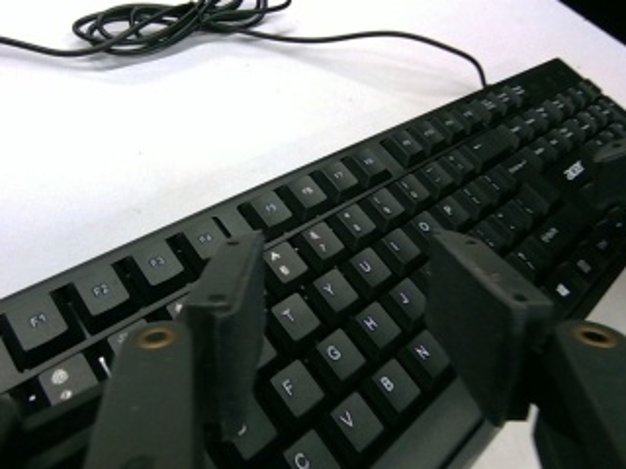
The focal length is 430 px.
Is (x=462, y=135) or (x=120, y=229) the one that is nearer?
(x=120, y=229)

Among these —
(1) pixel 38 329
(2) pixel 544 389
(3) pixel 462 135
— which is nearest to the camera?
(2) pixel 544 389

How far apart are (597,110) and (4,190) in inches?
13.73

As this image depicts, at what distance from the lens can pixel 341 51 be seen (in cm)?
28.6

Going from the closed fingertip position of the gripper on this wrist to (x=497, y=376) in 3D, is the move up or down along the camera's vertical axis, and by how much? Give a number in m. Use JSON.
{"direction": "down", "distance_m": 0.017}

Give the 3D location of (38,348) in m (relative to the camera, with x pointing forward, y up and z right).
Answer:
(0.119, -0.032, -0.077)

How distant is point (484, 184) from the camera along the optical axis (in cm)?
21.1

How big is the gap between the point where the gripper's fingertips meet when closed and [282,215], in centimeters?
5.8

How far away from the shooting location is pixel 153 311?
0.446ft

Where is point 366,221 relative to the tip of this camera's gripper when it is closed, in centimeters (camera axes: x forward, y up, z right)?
(6.3, 1.3, 1.3)

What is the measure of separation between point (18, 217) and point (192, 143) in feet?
0.262

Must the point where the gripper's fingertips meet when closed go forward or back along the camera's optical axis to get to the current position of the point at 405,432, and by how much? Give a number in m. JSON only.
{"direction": "forward", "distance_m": 0.022}

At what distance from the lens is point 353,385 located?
142 millimetres

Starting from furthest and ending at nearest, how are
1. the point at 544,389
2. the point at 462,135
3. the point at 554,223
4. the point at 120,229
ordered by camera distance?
1. the point at 462,135
2. the point at 554,223
3. the point at 120,229
4. the point at 544,389

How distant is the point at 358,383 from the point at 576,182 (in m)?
0.185

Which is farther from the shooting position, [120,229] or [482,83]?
[482,83]

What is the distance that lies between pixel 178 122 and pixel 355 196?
0.097 m

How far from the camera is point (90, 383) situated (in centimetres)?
11.7

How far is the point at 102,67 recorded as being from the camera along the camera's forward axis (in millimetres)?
220

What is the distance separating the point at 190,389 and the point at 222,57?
23.3cm

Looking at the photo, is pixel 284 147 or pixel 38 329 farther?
pixel 284 147

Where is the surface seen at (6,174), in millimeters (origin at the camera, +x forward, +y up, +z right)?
(171, 24, -124)

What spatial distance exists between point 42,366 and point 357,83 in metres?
0.227

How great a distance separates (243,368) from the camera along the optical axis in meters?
0.076

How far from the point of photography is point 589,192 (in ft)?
0.786

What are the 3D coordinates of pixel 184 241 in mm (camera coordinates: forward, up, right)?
(150, -2, -45)

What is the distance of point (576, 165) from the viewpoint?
25.2 centimetres
